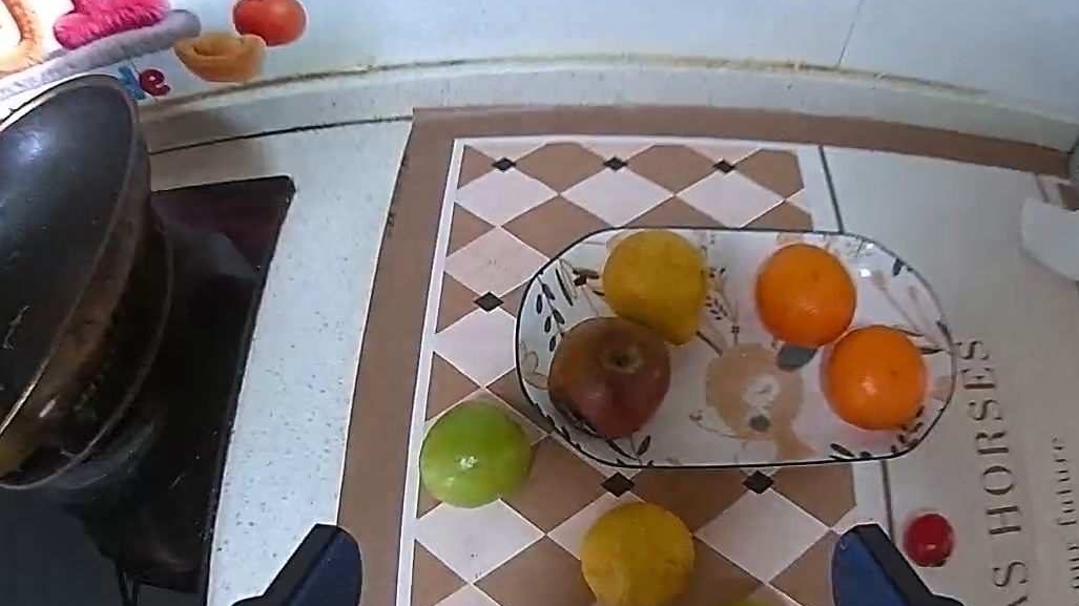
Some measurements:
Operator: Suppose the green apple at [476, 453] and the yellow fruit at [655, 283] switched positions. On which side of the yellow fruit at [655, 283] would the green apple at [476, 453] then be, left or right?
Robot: right
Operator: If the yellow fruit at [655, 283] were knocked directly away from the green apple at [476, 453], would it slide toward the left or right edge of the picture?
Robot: right
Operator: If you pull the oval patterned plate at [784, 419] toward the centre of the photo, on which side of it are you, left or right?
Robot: left
